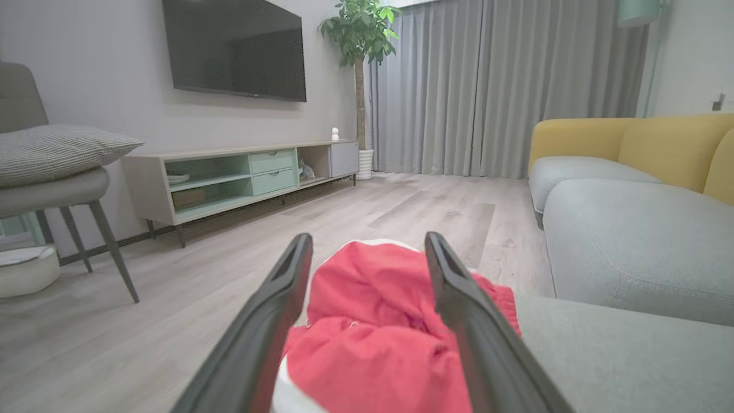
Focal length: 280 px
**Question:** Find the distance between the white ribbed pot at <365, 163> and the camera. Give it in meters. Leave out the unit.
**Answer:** 3.37

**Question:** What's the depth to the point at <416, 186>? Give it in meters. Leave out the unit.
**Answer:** 2.99

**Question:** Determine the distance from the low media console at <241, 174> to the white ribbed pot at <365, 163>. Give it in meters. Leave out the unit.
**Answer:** 1.73

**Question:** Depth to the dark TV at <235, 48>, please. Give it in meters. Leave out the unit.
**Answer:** 1.93

